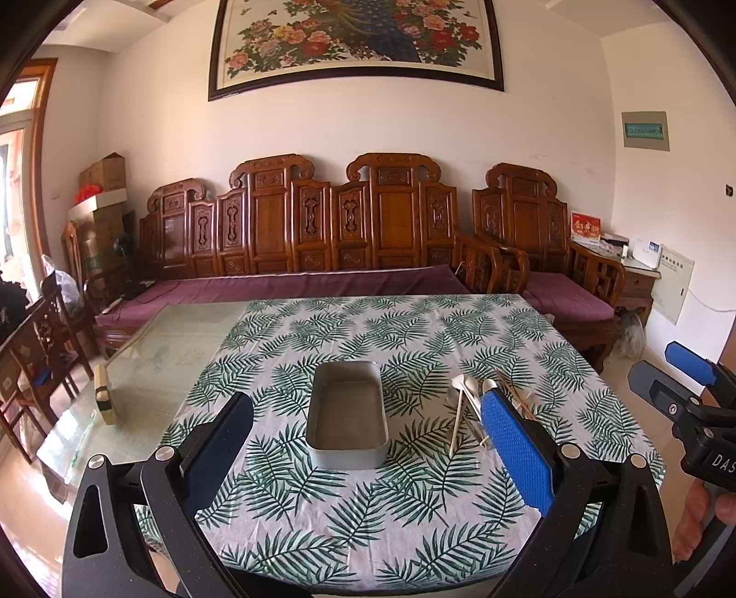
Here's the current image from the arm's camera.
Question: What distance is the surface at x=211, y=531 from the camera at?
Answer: Roughly 10.1 inches from the viewpoint.

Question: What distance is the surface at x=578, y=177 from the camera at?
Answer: Roughly 52.8 inches from the viewpoint.

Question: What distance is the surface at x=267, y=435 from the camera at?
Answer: Roughly 17.0 inches from the viewpoint.

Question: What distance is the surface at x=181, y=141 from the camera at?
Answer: Roughly 50.3 inches from the viewpoint.

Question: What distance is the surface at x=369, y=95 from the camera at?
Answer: Roughly 48.5 inches from the viewpoint.

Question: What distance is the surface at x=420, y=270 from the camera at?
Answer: Roughly 57.6 inches from the viewpoint.

